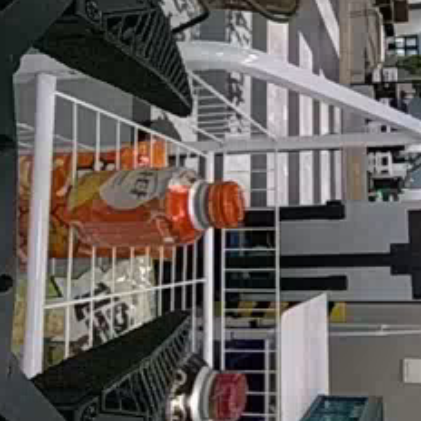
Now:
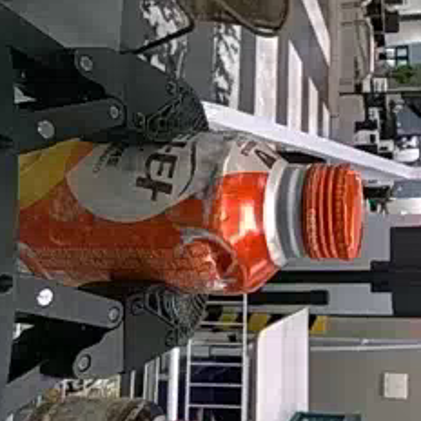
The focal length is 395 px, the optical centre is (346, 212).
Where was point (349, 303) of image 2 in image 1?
[368, 288]
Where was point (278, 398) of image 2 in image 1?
[300, 383]
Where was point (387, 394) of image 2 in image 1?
[407, 380]
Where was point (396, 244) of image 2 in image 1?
[413, 226]
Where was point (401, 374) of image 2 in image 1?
[420, 360]
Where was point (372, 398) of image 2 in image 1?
[393, 383]
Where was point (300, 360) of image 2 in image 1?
[320, 345]
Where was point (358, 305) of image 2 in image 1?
[377, 289]
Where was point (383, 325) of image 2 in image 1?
[400, 310]
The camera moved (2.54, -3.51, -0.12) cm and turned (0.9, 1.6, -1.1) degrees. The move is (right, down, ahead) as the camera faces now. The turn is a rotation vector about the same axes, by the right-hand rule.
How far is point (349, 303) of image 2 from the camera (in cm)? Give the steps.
In image 1: (368, 288)
Lens distortion: small
Without the rotation = (368, 288) rotated by (-0.9, -1.6, 1.1) degrees = (355, 295)
Parallax in y = 295 - 303 = -8 px, too small to triangulate
Depth by eye ≈ 212.6 cm
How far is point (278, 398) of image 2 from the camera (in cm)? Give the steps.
In image 1: (300, 383)
Lens distortion: small
Without the rotation = (300, 383) rotated by (-0.9, -1.6, 1.1) degrees = (285, 390)
Parallax in y = 390 - 398 = -8 px, too small to triangulate
Depth by eye ≈ 129.9 cm
